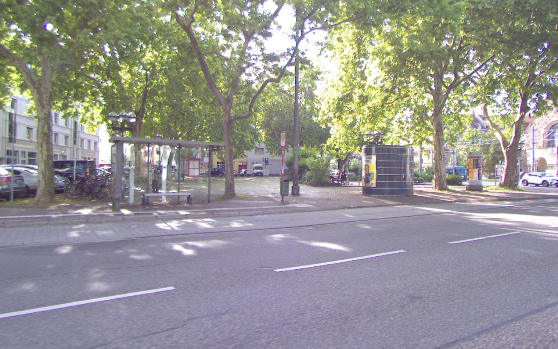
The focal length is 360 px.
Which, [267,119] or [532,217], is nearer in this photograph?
[532,217]

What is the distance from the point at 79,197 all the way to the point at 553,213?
61.2 ft

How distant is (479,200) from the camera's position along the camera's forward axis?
18291 mm

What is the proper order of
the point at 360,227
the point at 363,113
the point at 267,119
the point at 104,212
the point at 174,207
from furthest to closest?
the point at 267,119 > the point at 363,113 > the point at 174,207 > the point at 104,212 > the point at 360,227

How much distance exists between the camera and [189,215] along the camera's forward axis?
1209 cm

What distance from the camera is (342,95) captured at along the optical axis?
24.5 m

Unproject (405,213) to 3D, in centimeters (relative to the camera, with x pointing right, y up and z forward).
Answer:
(463, -137, 1338)

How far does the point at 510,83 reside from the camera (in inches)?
1046

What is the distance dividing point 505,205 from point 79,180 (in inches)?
760

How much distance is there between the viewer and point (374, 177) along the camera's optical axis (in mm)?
20234

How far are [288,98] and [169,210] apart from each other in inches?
2195

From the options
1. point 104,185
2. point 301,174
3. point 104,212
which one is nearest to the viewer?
point 104,212

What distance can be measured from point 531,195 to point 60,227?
24130 millimetres

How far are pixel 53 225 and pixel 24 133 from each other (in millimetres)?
46704

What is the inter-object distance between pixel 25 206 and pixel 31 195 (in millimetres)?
5397

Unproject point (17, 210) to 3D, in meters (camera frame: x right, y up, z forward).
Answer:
(-8.00, -1.05, 10.93)

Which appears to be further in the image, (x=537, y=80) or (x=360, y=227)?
(x=537, y=80)

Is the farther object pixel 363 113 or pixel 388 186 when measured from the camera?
pixel 363 113

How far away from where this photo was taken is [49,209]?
448 inches

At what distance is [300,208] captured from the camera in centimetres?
1457

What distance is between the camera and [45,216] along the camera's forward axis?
33.2ft

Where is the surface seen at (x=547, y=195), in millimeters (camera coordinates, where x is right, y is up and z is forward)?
(16079, -1184, 22016)

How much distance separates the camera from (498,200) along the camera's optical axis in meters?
18.3
